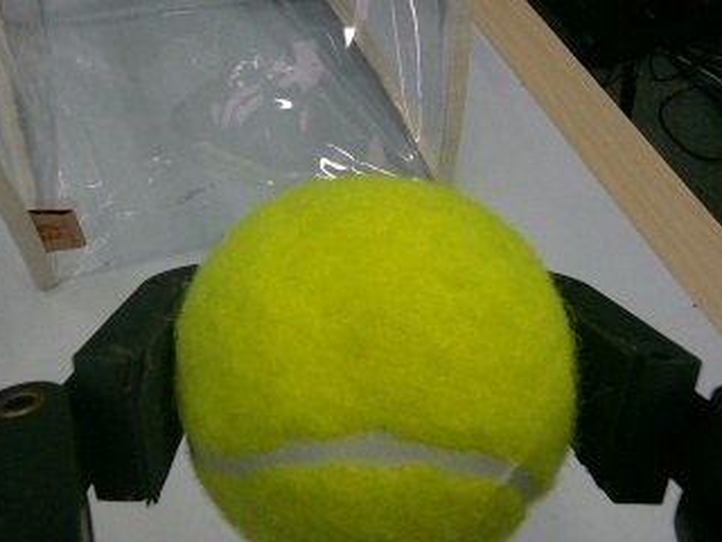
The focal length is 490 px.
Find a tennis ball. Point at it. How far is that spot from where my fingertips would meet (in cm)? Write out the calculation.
Where the fingertips would meet: at (358, 299), depth ≈ 11.2 cm
Tennis ball: at (377, 382), depth ≈ 6.0 cm
Forward = object depth - fingertip depth = 6.0 - 11.2 = -5.2 cm
Right of the fingertips ≈ -0.2 cm
Down from the fingertips ≈ 0.7 cm
Distance = sqrt(forward^2 + right^2 + down^2) = sqrt((-5.2)^2 + (-0.2)^2 + 0.7^2) = 5.3 cm
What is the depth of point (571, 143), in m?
0.386
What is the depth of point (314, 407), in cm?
6.1
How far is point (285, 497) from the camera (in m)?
0.062
